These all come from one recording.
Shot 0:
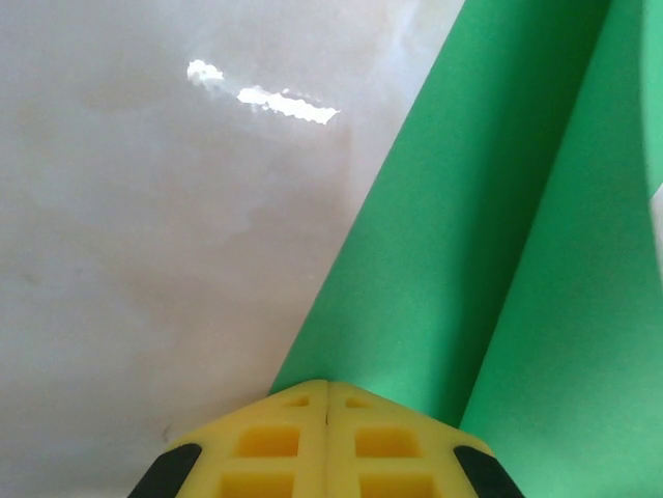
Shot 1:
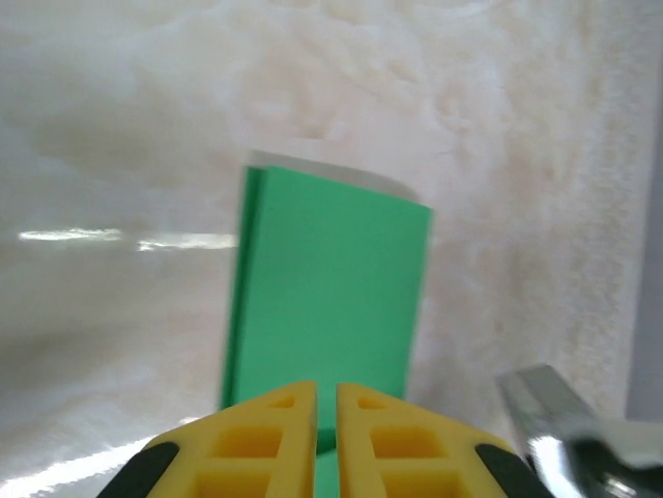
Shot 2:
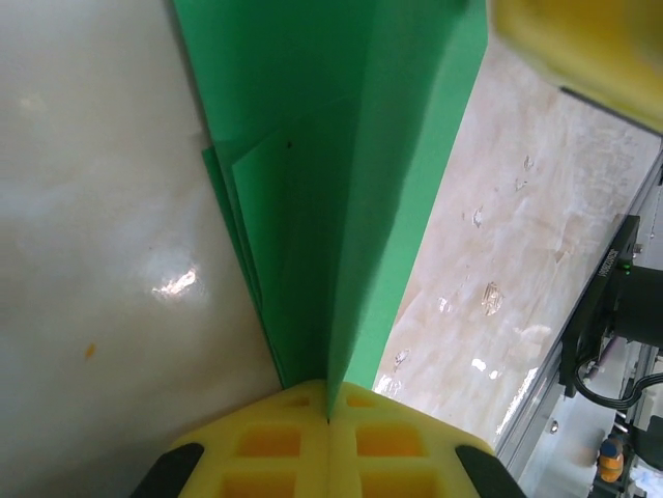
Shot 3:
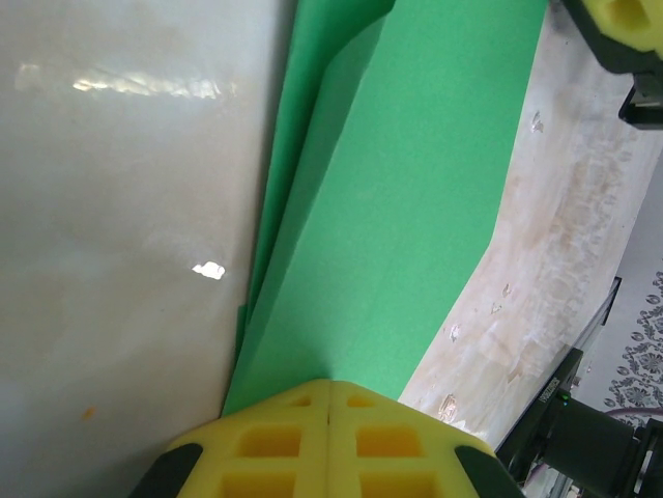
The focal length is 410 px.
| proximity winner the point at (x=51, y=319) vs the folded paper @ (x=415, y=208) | The point at (x=51, y=319). |
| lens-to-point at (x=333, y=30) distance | 62 mm. |
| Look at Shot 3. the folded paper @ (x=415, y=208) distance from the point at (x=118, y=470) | 74 mm. |
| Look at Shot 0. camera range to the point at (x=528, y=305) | 103 mm. |
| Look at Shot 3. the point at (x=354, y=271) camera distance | 84 mm. |
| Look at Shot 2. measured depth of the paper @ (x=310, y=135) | 75 mm. |
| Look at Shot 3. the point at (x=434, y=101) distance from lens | 84 mm. |
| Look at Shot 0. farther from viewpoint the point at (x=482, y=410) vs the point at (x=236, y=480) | The point at (x=482, y=410). |
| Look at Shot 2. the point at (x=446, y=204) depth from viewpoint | 122 mm. |
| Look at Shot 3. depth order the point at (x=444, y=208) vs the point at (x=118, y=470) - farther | The point at (x=444, y=208). |
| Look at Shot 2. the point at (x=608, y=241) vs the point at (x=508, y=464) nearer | The point at (x=508, y=464). |
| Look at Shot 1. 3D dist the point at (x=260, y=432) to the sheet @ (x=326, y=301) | 83 mm. |
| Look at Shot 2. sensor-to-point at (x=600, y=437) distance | 629 mm. |
